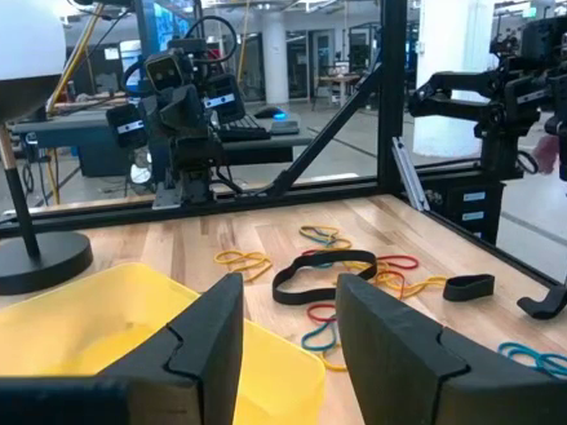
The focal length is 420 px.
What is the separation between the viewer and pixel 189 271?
51.3 centimetres

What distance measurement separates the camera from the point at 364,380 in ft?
0.285

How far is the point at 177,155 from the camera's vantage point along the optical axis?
2.352 feet

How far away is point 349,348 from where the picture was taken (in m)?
0.095

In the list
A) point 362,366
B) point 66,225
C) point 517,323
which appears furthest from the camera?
point 66,225

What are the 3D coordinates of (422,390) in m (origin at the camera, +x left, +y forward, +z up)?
(-0.021, 0.064, -0.027)

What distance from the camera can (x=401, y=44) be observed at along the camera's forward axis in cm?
70.4

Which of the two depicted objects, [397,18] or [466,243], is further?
[397,18]

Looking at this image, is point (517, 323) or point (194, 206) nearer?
point (517, 323)

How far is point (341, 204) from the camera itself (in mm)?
694

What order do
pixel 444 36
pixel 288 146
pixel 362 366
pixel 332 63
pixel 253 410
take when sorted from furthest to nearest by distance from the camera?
1. pixel 332 63
2. pixel 444 36
3. pixel 288 146
4. pixel 253 410
5. pixel 362 366

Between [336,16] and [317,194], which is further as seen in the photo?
[336,16]

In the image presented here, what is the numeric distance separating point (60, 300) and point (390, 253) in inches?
14.90

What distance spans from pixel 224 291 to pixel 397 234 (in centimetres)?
52.3

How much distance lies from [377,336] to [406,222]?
564mm

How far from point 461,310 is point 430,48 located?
3.724 metres

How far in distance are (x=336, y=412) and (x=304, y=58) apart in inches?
149.37

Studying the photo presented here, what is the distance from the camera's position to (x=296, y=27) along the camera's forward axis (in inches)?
145.28

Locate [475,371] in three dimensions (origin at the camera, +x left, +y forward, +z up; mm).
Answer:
(-27, 61, -23)

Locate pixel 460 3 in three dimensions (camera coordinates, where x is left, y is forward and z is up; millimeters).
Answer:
(-1408, 3457, 1673)

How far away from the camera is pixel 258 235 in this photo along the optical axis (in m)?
0.600

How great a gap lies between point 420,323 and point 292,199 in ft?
2.152

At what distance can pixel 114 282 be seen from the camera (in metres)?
0.389
